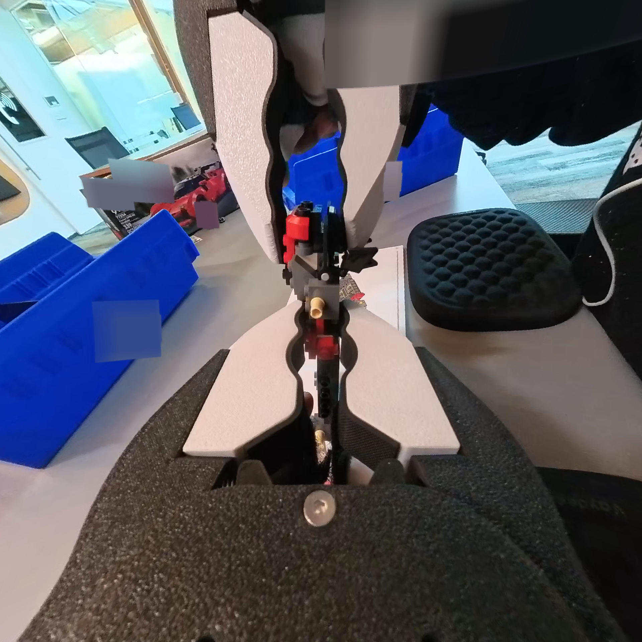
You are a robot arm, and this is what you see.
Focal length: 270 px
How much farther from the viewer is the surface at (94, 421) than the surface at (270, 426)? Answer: The front-to-back separation from the surface at (270, 426) back to the surface at (94, 421) is 182 mm.
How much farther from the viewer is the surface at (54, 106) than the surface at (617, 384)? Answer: The front-to-back separation from the surface at (617, 384) back to the surface at (54, 106) is 3653 mm.
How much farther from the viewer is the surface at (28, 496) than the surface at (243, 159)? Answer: The front-to-back separation from the surface at (243, 159) back to the surface at (28, 496) is 98 mm.
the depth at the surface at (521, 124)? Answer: The surface at (521, 124) sits 227 mm from the camera.
